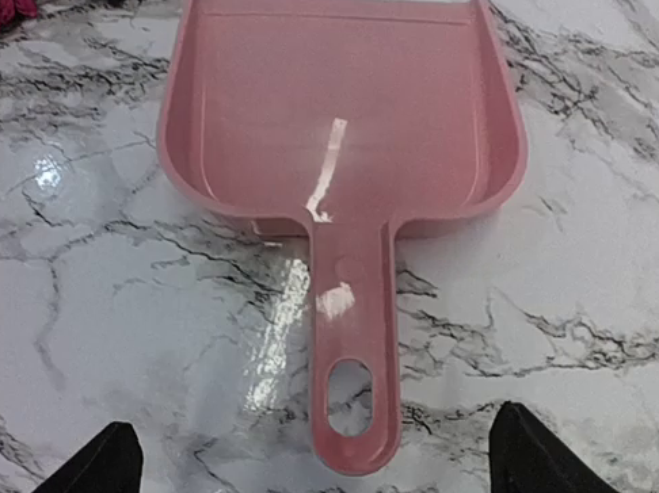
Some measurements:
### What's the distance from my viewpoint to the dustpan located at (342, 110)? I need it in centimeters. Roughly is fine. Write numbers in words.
Nineteen centimetres

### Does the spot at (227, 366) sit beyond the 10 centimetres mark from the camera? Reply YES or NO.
YES

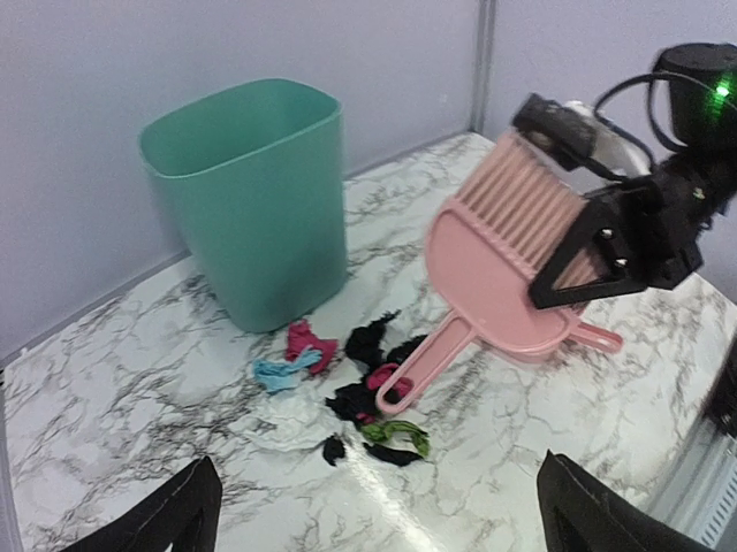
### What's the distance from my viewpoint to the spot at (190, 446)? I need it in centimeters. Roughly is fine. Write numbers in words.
Thirty-nine centimetres

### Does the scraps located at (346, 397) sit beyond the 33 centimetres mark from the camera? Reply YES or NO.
YES

